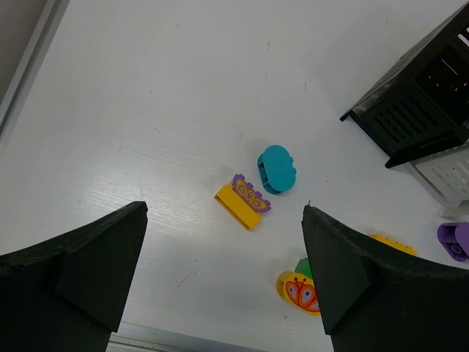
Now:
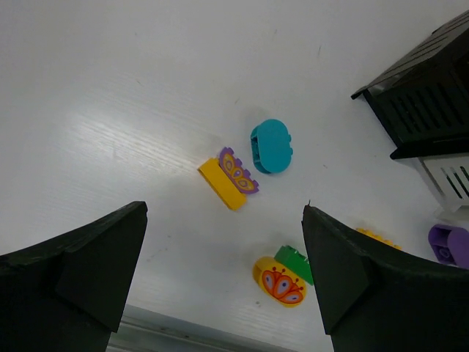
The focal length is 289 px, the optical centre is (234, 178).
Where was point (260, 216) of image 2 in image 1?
[276, 233]
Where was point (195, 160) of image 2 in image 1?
[211, 189]
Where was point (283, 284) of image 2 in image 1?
[307, 293]
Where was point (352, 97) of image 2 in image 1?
[341, 119]
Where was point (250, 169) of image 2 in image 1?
[261, 190]
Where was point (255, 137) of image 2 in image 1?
[261, 163]
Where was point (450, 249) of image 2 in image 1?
[460, 244]
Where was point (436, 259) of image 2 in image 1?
[450, 257]
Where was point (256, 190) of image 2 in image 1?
[269, 208]
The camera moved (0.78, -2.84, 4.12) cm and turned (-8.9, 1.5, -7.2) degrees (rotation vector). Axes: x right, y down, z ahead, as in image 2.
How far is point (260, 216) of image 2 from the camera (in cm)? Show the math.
Same point in image 1: (276, 233)
Lens distortion: small
Without the rotation = (276, 233) rotated by (8.9, -1.5, 7.2) degrees = (263, 192)
Parallax in y = 192 - 216 = -24 px
Pixels from centre = 192 - 178 = 14 px
Depth = (focal length * move down - pixels from centre * move ahead) / parallax = (289 * (-2.84) - 14 * 4.12) / (-24) = (-820.76 - 57.68) / (-24) = -878.44 / (-24) = 36.6 cm
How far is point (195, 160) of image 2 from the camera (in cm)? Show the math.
Same point in image 1: (211, 189)
Lens distortion: small
Without the rotation = (211, 189) rotated by (8.9, -1.5, 7.2) degrees = (205, 141)
Parallax in y = 141 - 160 = -19 px
Pixels from centre = 141 - 178 = -37 px
Depth = (focal length * move down - pixels from centre * move ahead) / parallax = (289 * (-2.84) - (-37) * 4.12) / (-19) = (-820.76 - (-152.44)) / (-19) = -668.32 / (-19) = 35.2 cm
